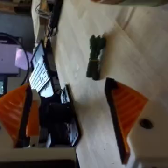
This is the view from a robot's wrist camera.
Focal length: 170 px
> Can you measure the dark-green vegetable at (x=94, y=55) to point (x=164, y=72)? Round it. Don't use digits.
Eighteen centimetres.
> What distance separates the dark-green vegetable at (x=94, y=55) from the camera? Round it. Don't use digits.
Forty centimetres.
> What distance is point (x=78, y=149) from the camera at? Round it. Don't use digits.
Forty-nine centimetres.
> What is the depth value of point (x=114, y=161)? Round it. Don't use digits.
Thirty-three centimetres.
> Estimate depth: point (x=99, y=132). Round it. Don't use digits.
Thirty-nine centimetres.
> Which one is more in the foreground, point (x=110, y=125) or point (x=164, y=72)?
Point (x=164, y=72).
